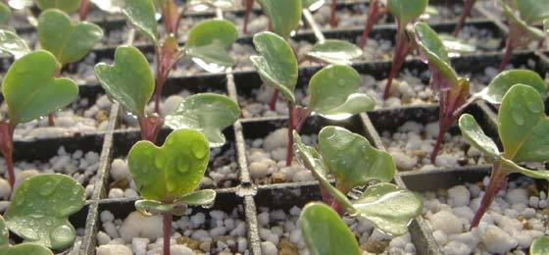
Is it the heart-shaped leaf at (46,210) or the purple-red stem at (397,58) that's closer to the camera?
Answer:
The heart-shaped leaf is closer to the camera.
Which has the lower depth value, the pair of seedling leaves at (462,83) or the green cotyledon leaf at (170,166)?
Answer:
The green cotyledon leaf is closer.
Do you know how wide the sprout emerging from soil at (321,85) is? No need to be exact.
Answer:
Roughly 3 centimetres.
